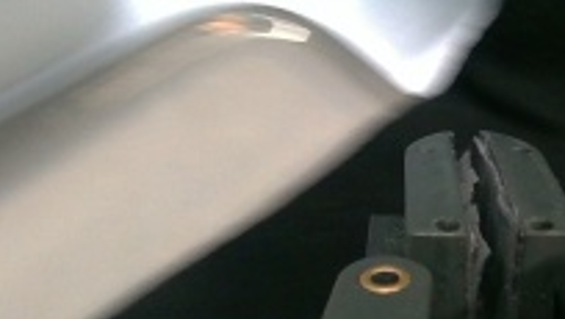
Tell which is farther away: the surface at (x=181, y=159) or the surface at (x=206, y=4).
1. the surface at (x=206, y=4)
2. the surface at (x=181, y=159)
1. the surface at (x=206, y=4)
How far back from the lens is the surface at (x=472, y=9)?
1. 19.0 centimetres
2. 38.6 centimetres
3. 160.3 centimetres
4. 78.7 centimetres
1. 19.0 centimetres
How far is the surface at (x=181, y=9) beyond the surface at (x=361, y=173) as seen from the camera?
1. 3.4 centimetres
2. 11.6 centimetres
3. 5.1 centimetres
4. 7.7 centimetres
1. 3.4 centimetres
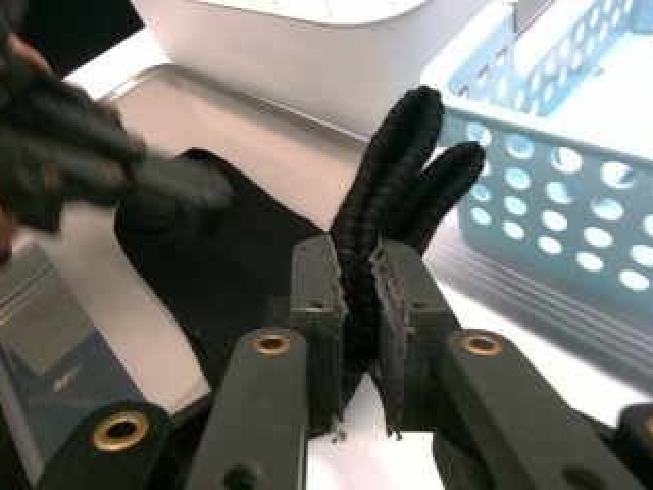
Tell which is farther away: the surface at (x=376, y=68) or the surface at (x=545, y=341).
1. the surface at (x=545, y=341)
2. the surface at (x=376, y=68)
2. the surface at (x=376, y=68)
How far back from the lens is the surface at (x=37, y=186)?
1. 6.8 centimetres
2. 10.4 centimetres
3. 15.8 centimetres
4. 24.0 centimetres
3. 15.8 centimetres
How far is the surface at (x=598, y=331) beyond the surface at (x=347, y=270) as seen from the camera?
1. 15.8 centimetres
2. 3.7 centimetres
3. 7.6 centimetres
3. 7.6 centimetres
